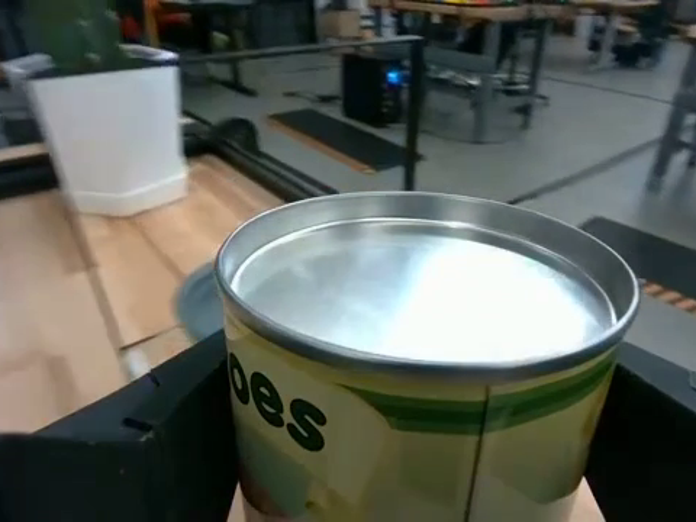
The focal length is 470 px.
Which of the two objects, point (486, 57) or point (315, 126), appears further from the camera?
point (315, 126)

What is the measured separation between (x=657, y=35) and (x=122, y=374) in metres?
4.831

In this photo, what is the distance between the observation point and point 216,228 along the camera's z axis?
0.495 m

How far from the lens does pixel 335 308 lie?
0.275ft

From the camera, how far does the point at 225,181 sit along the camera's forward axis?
60.5cm

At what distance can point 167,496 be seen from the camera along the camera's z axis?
0.211 feet

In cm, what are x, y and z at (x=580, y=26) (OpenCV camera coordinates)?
(223.8, -225.3, 444.3)

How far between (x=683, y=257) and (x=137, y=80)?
2.107m

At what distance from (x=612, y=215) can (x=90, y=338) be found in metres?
2.322

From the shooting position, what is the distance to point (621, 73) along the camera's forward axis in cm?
438.8

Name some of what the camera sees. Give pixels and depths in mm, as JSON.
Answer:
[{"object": "can", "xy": [427, 384], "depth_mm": 58}]

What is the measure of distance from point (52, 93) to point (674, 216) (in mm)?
2483

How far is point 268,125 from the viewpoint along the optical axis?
127.46 inches

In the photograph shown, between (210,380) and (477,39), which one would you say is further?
(477,39)

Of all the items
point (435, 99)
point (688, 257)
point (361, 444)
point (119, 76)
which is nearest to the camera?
point (361, 444)

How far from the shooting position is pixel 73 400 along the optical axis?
29.7 cm

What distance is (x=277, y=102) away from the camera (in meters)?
3.698

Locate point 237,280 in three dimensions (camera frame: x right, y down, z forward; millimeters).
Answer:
(-19, 3, 85)
